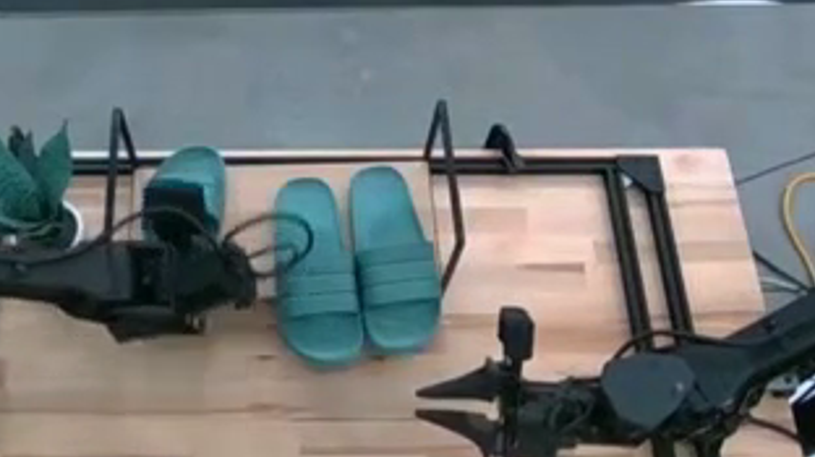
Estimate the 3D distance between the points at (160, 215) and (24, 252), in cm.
19.3
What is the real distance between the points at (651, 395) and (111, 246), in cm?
49.1
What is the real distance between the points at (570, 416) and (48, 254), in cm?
49.3
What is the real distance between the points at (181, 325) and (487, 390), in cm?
37.1
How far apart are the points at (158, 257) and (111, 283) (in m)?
0.064
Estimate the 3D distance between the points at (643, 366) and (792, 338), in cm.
15.3
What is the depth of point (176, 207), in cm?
89.4
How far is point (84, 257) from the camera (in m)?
0.768
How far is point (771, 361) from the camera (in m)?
0.728
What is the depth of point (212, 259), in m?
0.792
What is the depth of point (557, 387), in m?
0.763
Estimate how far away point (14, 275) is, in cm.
72.4
